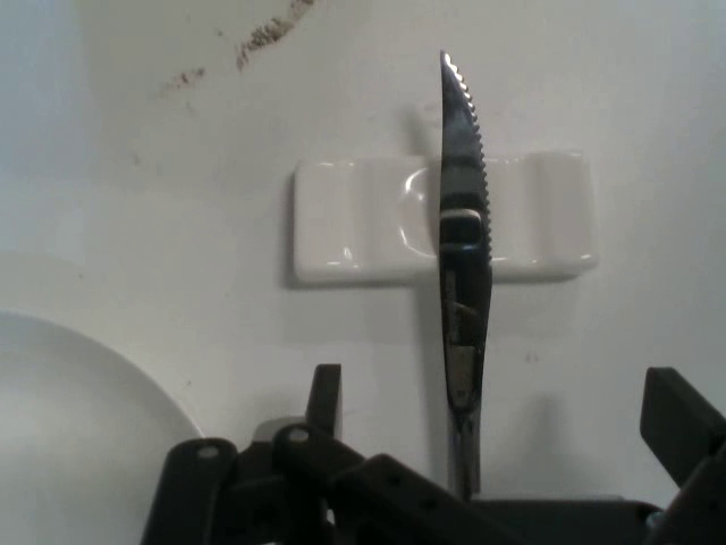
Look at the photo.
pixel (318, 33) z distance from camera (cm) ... 25.7
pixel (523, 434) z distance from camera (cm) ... 24.2
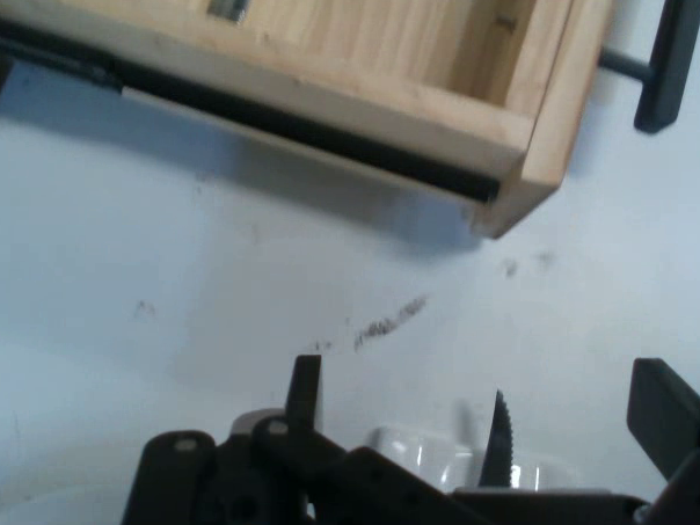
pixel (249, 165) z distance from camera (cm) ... 39.6
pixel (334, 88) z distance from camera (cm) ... 28.3
